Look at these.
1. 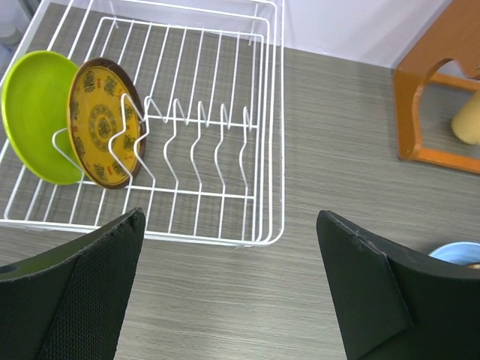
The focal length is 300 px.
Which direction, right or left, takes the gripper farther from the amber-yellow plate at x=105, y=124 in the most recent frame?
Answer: right
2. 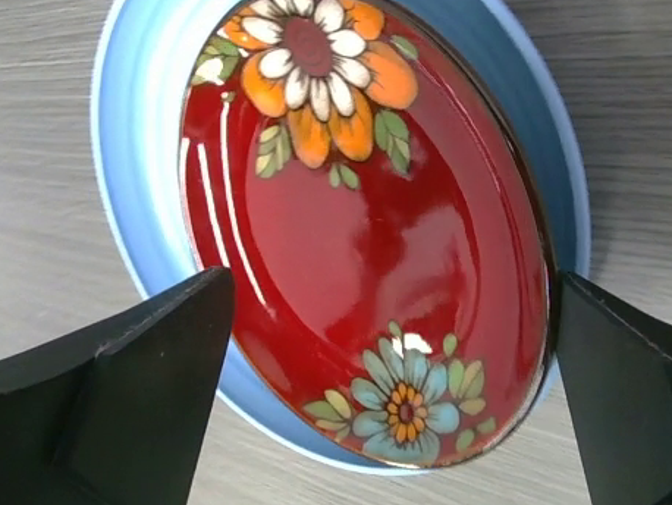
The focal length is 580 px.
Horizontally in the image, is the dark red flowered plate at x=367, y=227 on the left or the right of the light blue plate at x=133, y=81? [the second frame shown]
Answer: right
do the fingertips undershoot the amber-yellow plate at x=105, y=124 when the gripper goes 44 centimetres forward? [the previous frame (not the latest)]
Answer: no
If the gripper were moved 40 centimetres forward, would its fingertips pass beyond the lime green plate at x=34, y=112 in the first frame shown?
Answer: yes
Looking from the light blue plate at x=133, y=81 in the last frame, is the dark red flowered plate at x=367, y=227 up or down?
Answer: down
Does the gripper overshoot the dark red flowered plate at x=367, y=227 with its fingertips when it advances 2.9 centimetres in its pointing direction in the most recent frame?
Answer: yes
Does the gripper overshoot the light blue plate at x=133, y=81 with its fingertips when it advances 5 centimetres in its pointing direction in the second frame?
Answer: no
